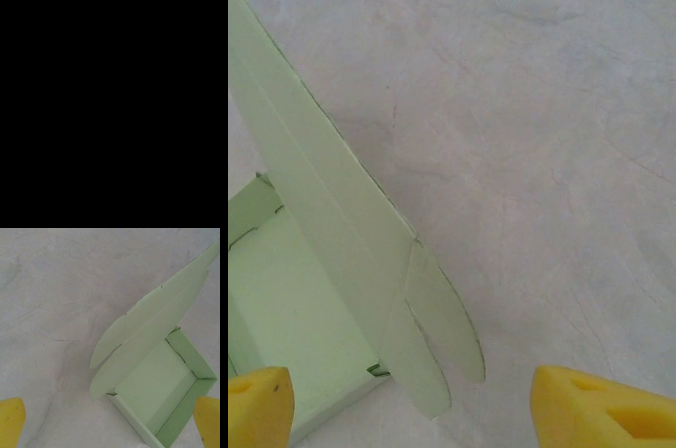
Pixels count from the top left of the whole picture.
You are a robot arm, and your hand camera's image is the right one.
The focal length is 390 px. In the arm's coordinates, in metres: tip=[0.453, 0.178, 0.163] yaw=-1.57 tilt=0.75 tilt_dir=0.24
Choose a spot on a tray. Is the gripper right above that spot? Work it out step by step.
Tray: at (280, 300)
Going straight down, the gripper lands at: (463, 362)
Gap right in the picture ≈ -0.127 m
Gap up in the picture ≈ 0.042 m
Picture right, in the arm's axes = (cos(yaw), sin(yaw)) = (cos(-1.57), sin(-1.57)) = (0.001, -1.000)
Picture up, in the arm's axes = (-sin(yaw), cos(yaw)) = (1.000, 0.001)
Move = gap right × picture right + gap up × picture up = -0.127 × (0.001, -1.000) + 0.042 × (1.000, 0.001) = (0.042, 0.127) m
New position = tip + move = (0.453, 0.178) + (0.042, 0.127) = (0.495, 0.305) m
Distance to move = √(0.042² + 0.127²) = 0.134 m
Lined up (within 0.02 m)? 0.134 ≥ 0.02, so no
